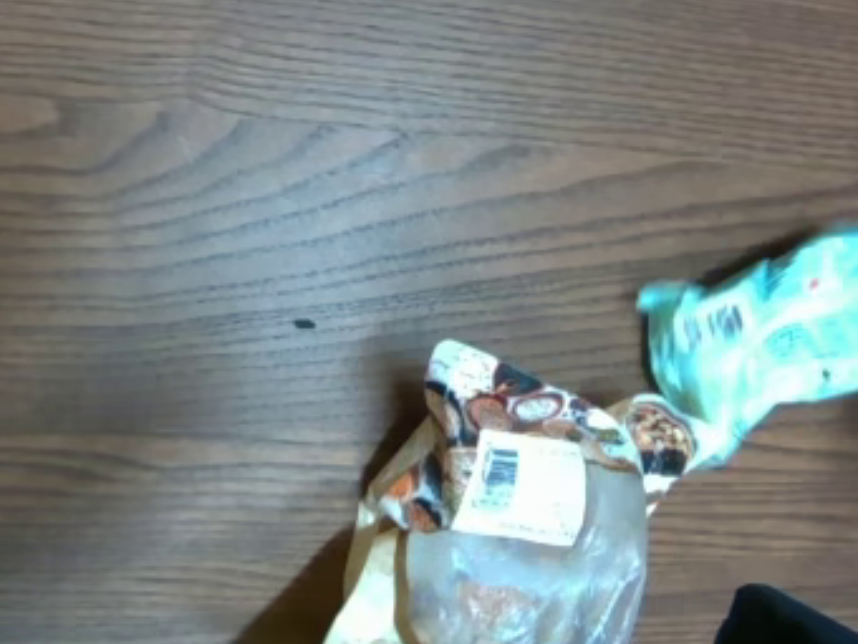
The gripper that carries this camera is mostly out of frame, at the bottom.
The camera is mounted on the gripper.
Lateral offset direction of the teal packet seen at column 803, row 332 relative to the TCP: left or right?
right
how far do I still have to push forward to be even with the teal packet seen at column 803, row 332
about 23.4 centimeters
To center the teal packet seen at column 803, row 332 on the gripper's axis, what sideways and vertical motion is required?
right: 20.1 centimeters; down: 7.7 centimeters
